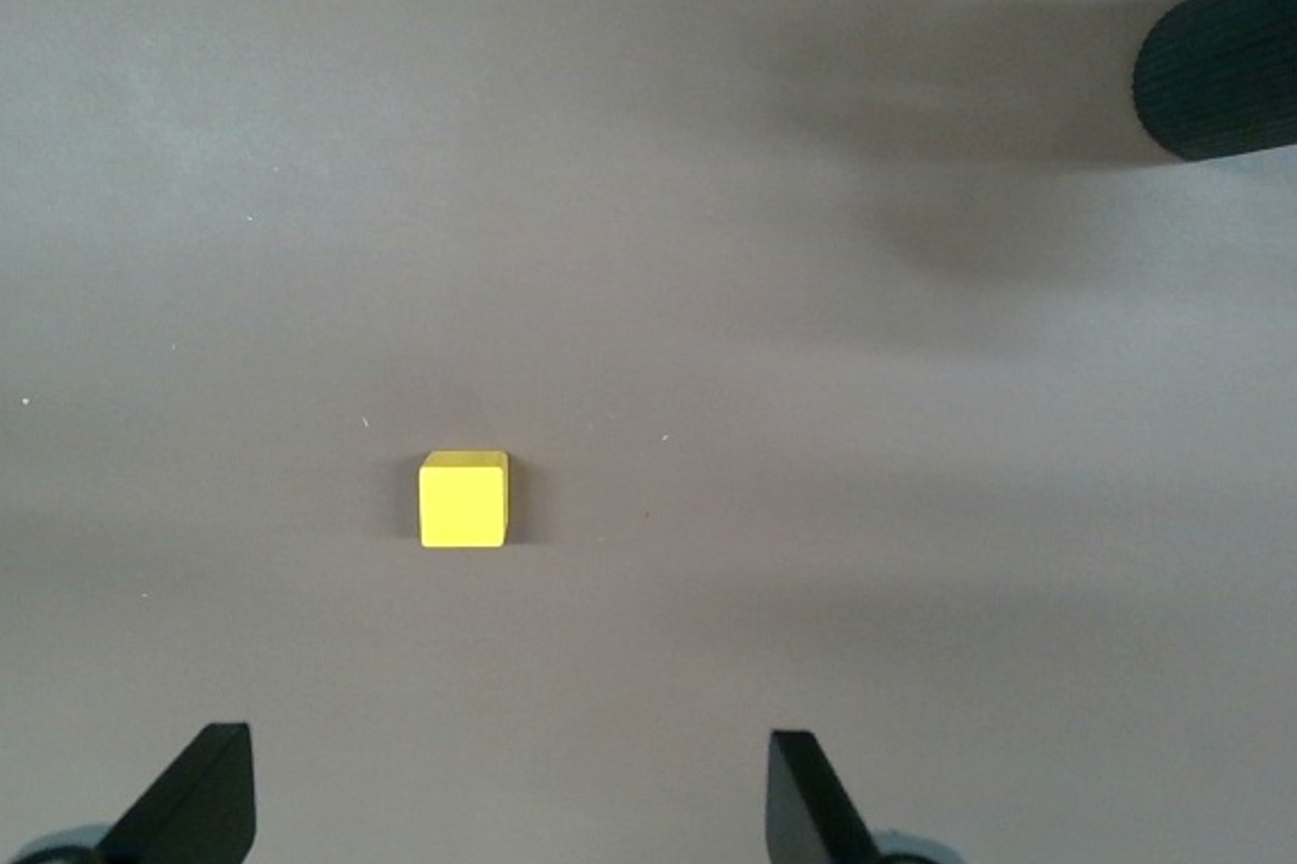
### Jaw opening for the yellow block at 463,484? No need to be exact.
5 cm

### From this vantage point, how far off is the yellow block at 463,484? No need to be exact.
52 cm

